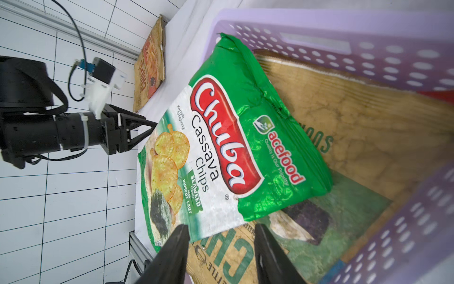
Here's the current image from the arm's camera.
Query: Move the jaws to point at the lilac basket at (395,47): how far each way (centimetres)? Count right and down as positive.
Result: 11.0, -9.3
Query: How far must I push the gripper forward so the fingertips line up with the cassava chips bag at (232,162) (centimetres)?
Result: 7.7
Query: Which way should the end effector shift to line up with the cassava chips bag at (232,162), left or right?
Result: right
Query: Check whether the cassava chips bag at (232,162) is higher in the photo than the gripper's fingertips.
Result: yes
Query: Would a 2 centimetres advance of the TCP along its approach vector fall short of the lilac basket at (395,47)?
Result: yes
